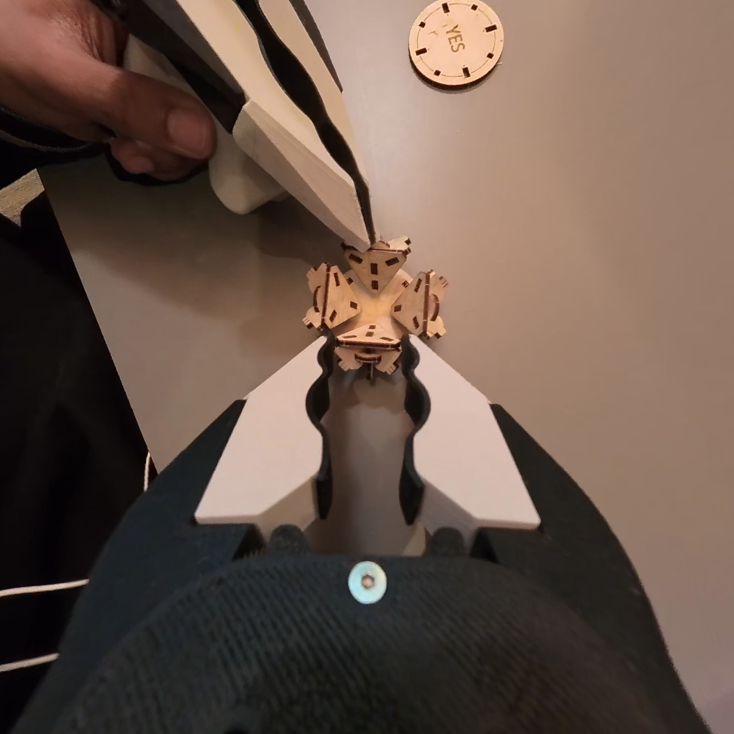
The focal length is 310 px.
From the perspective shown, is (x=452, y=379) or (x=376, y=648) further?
(x=452, y=379)

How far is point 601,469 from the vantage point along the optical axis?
164 millimetres

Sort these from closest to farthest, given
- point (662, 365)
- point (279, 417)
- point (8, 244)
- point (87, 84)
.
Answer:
point (279, 417)
point (87, 84)
point (662, 365)
point (8, 244)

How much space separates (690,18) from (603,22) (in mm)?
46

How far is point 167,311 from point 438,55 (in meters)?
0.213

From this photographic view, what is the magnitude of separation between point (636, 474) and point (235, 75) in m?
0.242

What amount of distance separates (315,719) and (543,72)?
0.891 feet

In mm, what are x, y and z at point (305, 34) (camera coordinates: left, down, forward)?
(26, -138, 129)

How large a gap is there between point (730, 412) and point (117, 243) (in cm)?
35.0

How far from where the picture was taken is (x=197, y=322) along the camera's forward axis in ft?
0.598

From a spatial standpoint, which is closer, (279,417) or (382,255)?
(279,417)

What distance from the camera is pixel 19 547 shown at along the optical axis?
0.505 feet

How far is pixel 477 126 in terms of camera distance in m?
0.177

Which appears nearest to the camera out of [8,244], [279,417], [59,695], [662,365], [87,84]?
[59,695]

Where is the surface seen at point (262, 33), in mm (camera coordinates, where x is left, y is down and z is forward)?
(39, -124, 116)

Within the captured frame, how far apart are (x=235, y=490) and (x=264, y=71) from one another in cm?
13.5

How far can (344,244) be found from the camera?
150 millimetres

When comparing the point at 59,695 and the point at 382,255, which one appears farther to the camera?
the point at 382,255

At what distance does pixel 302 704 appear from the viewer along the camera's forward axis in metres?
0.039

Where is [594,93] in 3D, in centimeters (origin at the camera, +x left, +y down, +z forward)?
(-12.7, -15.3, 17.3)

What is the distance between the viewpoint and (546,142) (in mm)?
174

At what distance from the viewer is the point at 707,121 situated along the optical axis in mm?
168

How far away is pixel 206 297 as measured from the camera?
183 millimetres
